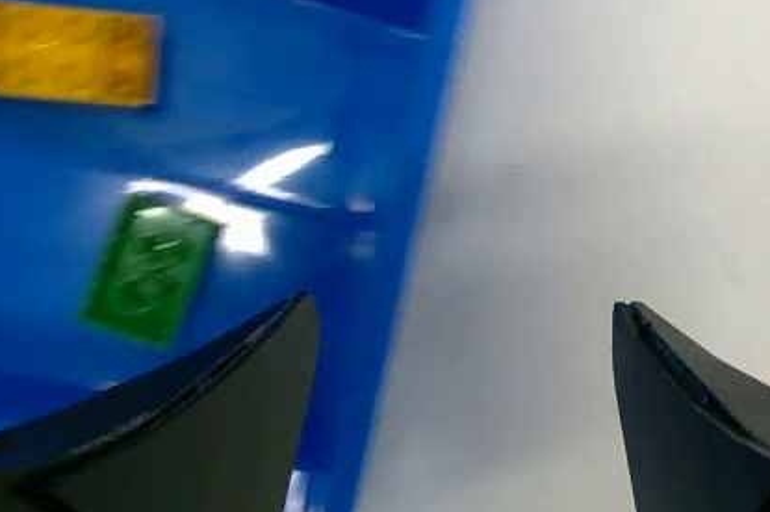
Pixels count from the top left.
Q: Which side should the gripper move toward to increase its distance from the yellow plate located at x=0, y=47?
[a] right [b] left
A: a
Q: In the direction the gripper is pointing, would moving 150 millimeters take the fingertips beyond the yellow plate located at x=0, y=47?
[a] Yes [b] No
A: a
